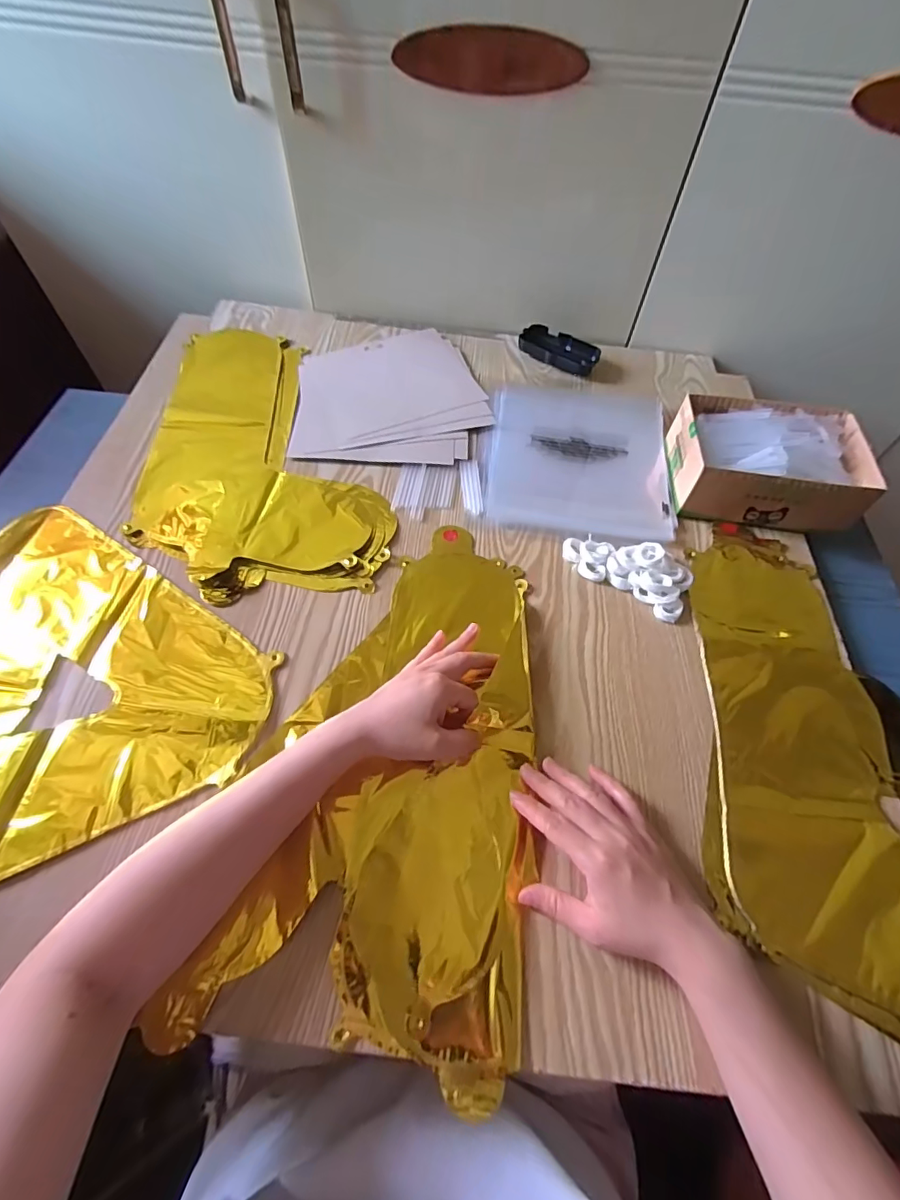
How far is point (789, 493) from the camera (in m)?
0.516
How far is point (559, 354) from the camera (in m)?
0.681
